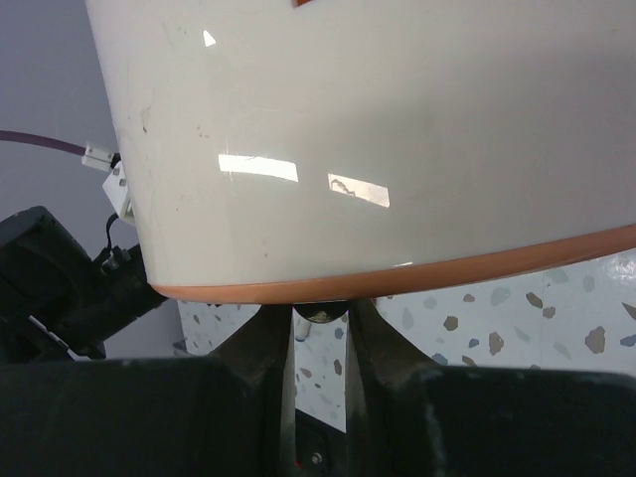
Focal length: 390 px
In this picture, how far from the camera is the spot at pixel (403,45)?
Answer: 6.9 cm
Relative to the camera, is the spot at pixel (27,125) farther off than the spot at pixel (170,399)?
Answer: yes
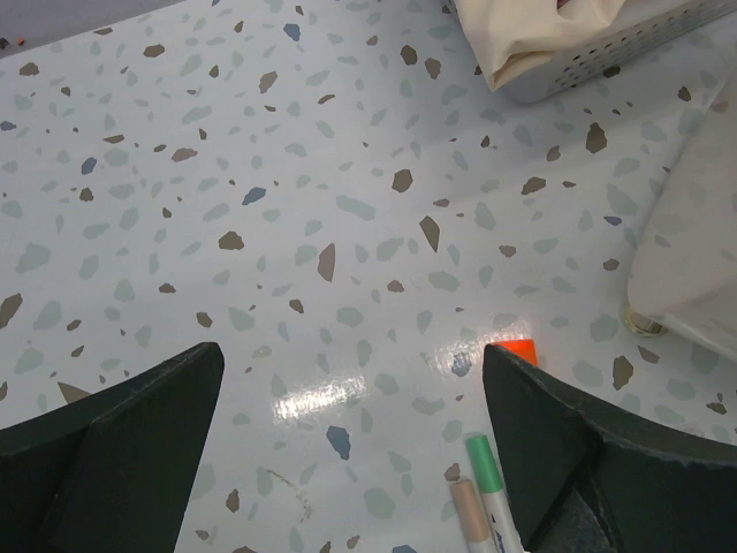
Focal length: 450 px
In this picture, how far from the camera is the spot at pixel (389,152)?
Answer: 33.1 cm
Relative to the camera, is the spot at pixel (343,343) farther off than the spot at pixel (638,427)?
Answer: yes
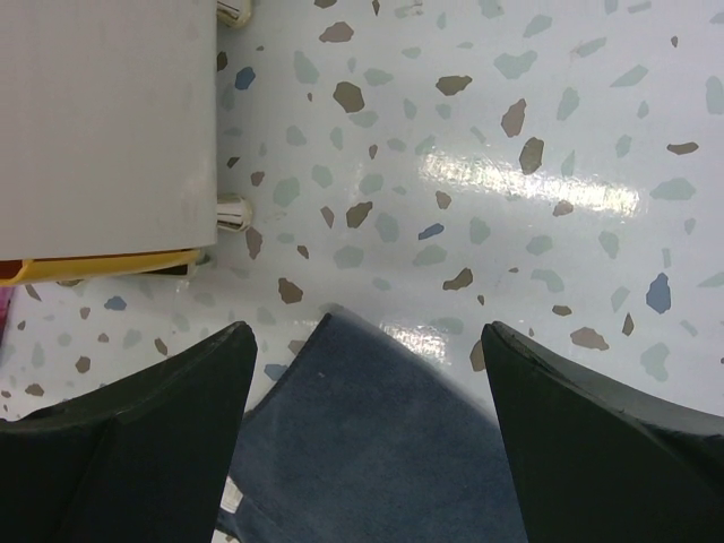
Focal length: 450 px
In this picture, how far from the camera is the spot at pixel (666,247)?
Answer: 23.7 cm
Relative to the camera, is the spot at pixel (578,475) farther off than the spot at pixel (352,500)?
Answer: no
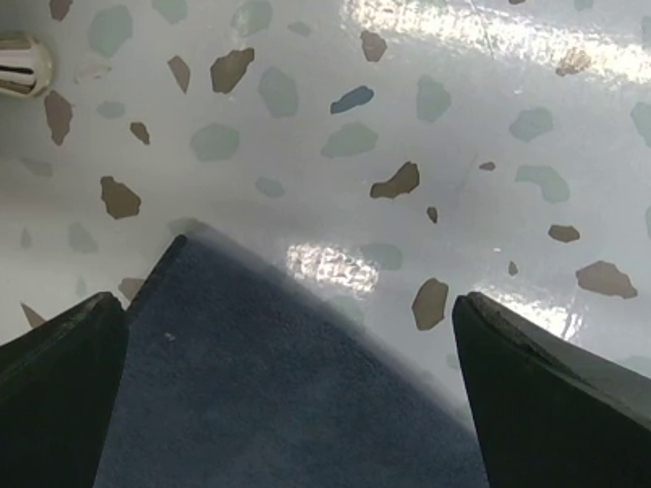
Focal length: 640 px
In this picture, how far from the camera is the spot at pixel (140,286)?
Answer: 25.8 cm
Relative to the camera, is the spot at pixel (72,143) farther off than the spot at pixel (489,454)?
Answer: yes
